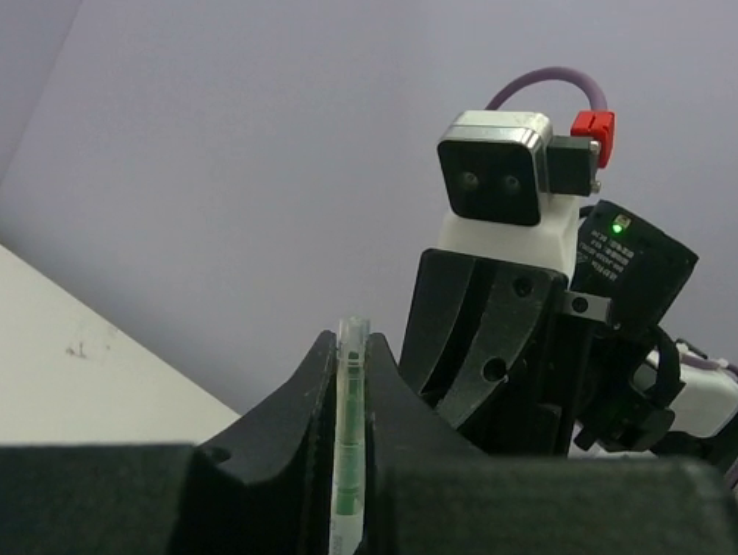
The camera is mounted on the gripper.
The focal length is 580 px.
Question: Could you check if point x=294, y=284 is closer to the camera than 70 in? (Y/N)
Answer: Y

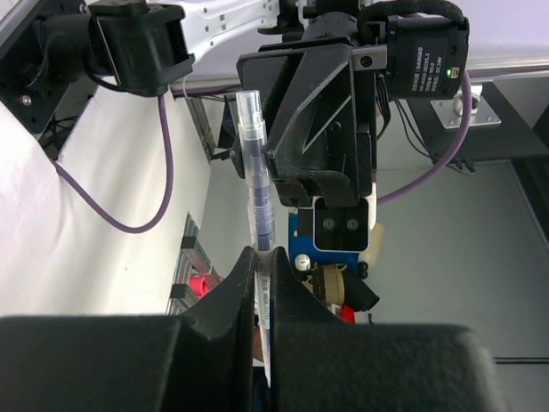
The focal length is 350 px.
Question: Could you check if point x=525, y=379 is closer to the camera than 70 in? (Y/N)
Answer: N

